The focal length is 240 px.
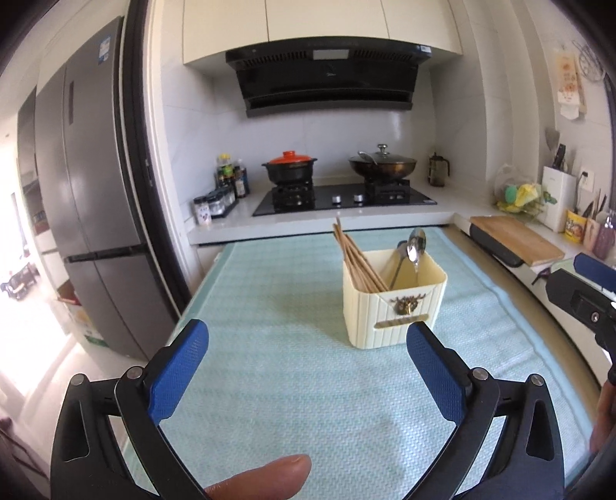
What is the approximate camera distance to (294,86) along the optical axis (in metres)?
0.92

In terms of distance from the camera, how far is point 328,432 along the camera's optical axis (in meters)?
0.25

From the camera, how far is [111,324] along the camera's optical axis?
3.361ft

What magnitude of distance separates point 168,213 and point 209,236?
0.591 ft

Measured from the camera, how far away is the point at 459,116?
83.0 cm

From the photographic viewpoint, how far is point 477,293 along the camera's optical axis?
0.45 m

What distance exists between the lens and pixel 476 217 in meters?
0.65

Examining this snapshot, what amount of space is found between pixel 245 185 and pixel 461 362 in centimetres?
127.2

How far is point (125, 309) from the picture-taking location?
94.4 centimetres

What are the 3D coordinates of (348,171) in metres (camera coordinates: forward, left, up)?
(1.256, -0.238, 0.464)

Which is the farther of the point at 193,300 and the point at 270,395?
the point at 193,300

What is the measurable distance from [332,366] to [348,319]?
91mm

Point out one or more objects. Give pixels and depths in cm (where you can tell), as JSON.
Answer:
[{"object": "grey fridge", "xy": [89, 192]}, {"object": "light green mat", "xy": [289, 365], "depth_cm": 36.3}, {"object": "wooden cutting board", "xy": [516, 239]}, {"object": "red lid", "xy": [289, 158], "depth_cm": 94.8}, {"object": "cream ribbed utensil holder", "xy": [393, 315], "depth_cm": 33.8}, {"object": "gas hob", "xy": [343, 198], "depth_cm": 96.3}]

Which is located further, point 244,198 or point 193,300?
point 244,198

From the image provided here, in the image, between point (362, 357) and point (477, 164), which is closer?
point (362, 357)

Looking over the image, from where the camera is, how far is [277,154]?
121.2 centimetres

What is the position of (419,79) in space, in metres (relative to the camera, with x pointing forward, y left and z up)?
(0.970, -0.649, 1.010)

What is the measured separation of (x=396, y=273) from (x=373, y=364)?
0.565 ft
